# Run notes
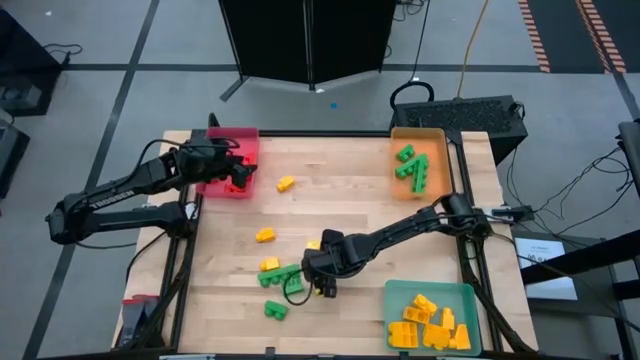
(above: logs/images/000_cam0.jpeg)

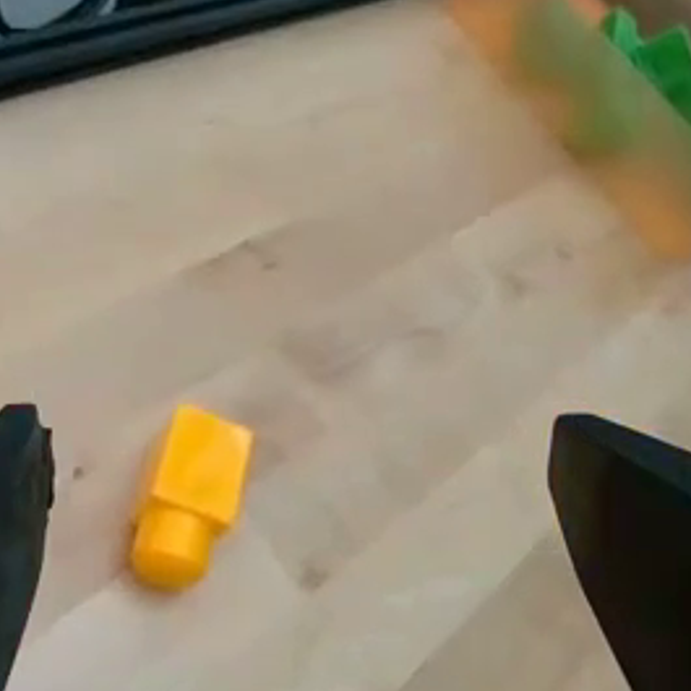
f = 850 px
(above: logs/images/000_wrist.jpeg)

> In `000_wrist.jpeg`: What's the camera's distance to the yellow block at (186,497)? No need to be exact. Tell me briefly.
Around 29 centimeters.
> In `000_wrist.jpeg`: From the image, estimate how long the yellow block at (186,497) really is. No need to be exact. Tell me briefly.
Around 7 centimeters long.
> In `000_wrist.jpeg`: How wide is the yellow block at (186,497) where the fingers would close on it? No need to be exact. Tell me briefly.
About 3 centimeters, judging by the image.
